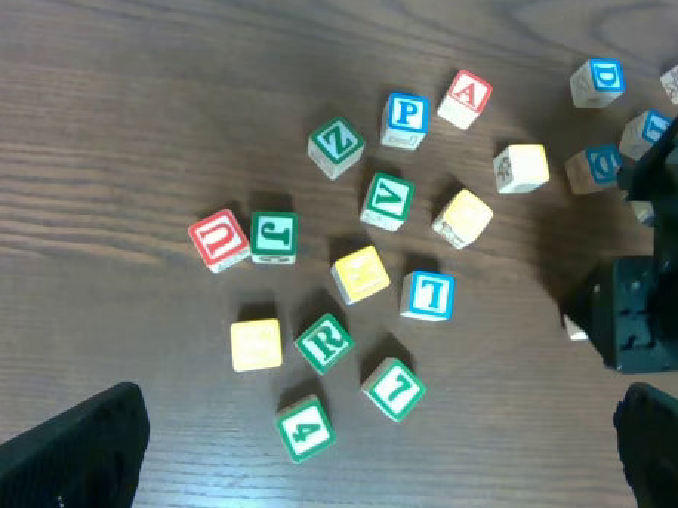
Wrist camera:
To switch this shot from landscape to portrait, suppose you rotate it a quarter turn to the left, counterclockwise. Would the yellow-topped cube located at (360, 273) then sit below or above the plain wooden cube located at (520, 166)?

below

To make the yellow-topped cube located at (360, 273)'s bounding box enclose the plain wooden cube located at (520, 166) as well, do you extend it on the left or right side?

right

